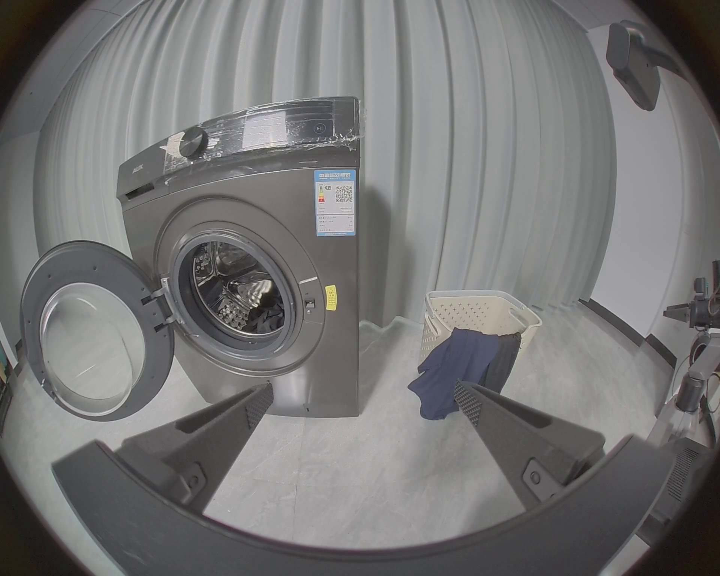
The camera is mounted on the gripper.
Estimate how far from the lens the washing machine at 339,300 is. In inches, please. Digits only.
15.0
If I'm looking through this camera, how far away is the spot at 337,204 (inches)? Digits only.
12.0
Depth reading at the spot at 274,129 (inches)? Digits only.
9.5
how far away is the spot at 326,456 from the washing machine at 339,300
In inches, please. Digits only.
19.6
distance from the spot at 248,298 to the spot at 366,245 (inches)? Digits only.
22.6
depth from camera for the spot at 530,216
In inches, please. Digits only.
32.7
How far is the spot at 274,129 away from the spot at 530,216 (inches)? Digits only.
49.1
